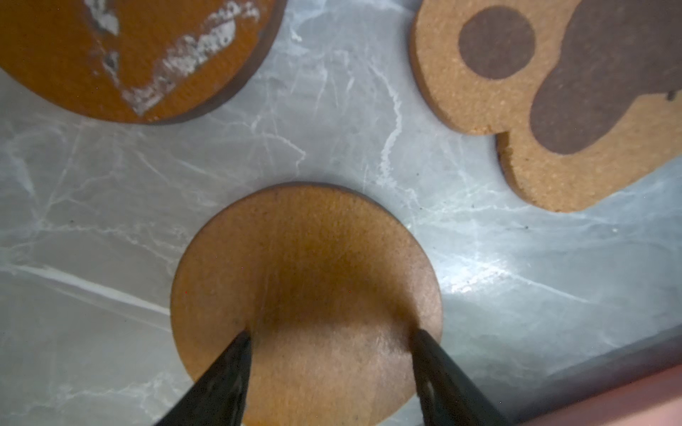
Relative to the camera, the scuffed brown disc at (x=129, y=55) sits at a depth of 3 in.
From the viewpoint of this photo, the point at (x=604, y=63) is 3 in away.
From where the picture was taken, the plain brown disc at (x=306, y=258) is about 4 in away.
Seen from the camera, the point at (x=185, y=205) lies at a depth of 4 in.
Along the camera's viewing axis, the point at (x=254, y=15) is 3 in out.
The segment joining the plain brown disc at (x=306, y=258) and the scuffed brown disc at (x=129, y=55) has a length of 3 in.
